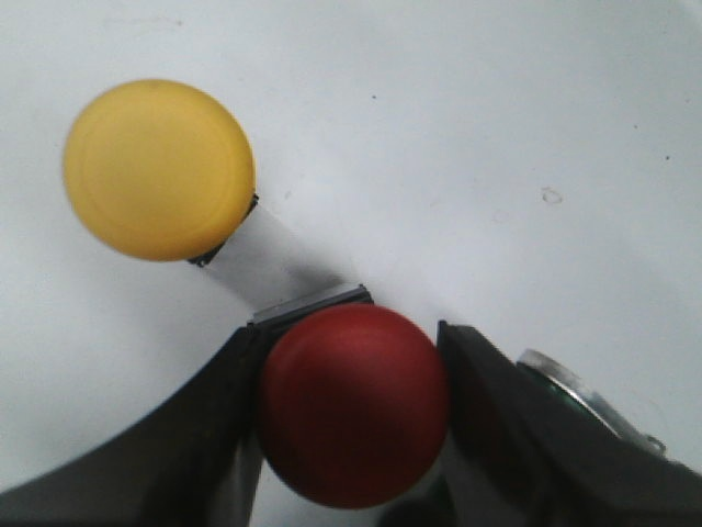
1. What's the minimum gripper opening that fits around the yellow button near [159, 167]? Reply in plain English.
About 3.9cm across.
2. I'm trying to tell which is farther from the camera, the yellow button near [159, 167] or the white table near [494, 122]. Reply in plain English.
The more distant is the white table.
